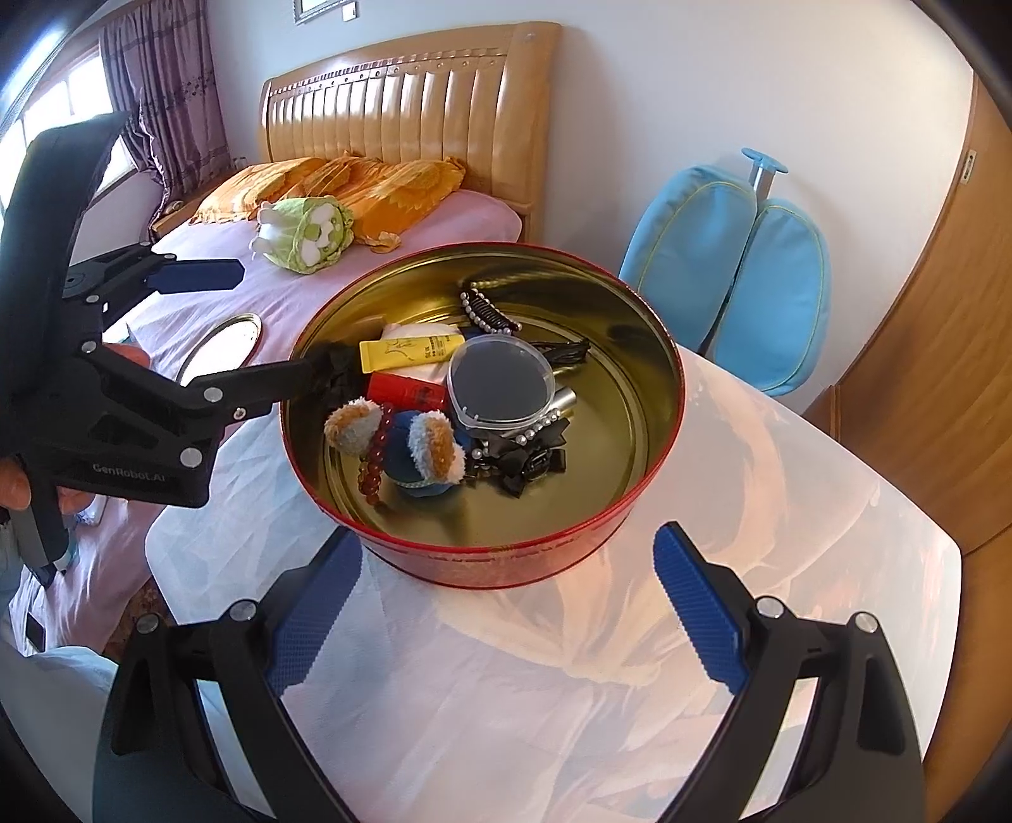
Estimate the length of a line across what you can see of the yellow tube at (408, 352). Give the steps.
True size ≈ 7.1 cm
Endpoints: (360, 357), (456, 348)
Size in pixels = sqrt((456 - 360)^2 + (357 - 348)^2) = 96 px
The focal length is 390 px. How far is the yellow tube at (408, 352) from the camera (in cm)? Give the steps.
Depth = focal length * true size / size in pixels = 390 * 7.1 / 96 = 28.8 cm
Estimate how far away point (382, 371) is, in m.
0.26
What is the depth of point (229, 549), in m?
0.23
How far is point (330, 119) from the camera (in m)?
1.12
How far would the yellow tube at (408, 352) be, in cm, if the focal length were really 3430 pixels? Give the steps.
Depth = focal length * true size / size in pixels = 3430 * 7.1 / 96 = 253.7 cm
